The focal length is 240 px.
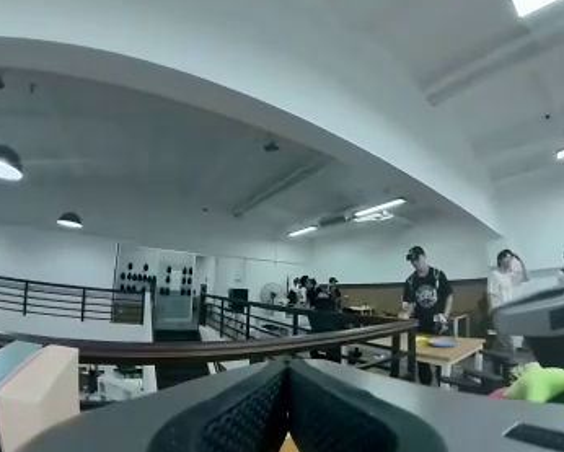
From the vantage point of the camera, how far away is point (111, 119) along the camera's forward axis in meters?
2.951

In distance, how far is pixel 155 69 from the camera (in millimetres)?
925

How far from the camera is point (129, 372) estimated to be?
4.507m

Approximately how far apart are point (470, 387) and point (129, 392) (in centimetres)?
524.4

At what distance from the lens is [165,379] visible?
362.6 cm

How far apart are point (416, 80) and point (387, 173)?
1.614 m

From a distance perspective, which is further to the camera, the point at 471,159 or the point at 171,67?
the point at 471,159

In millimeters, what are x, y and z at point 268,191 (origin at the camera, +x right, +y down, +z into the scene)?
(-300, -747, 5310)

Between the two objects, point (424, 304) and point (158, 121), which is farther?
point (158, 121)

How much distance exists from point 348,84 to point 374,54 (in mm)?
813

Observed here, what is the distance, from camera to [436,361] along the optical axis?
4.791ft

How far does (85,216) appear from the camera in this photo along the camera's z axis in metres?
4.690

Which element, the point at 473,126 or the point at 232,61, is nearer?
the point at 232,61

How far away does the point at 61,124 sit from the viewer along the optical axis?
278.9 cm

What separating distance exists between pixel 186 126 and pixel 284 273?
176.05 inches

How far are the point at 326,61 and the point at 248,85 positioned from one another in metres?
0.843

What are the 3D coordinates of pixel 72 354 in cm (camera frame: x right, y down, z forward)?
(-37.5, 22.5, 32.5)

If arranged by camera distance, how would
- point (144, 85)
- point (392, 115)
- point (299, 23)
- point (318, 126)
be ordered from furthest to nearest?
point (392, 115), point (299, 23), point (318, 126), point (144, 85)

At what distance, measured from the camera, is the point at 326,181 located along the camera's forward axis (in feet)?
16.016

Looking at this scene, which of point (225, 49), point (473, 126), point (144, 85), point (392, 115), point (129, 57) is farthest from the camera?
point (473, 126)

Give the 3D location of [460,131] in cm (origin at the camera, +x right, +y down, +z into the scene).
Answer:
(259.4, -141.0, 304.0)

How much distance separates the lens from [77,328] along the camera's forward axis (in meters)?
4.404

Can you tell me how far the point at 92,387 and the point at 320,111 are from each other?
602.8 cm
